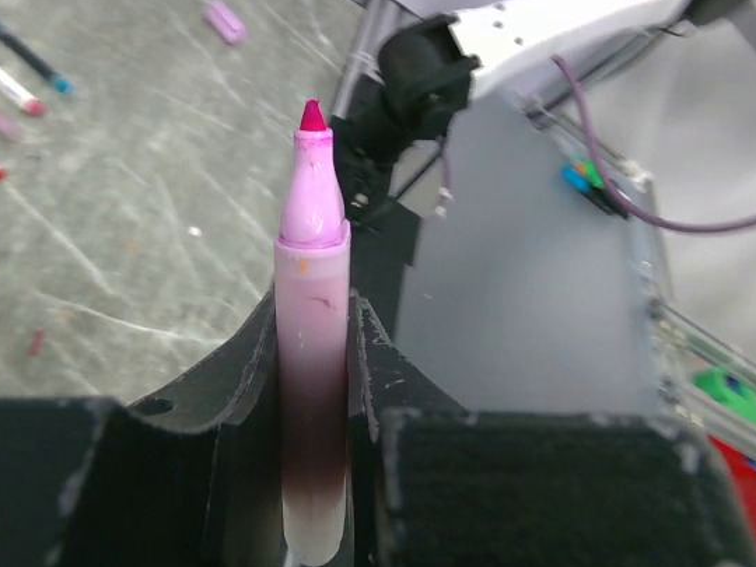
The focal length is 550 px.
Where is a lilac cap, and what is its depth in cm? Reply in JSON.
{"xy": [224, 20], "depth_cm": 53.6}
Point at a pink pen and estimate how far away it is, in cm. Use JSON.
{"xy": [312, 231], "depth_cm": 10.1}
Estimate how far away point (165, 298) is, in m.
0.390
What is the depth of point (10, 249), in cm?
34.9
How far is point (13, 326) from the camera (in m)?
0.331
